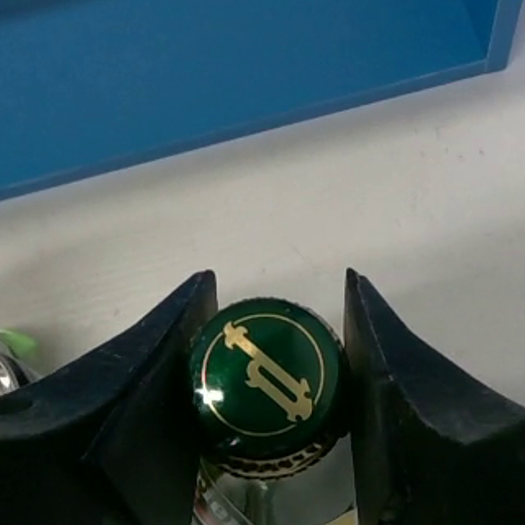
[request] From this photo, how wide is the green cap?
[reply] 0.024 meters
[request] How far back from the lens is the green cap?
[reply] 0.104 meters
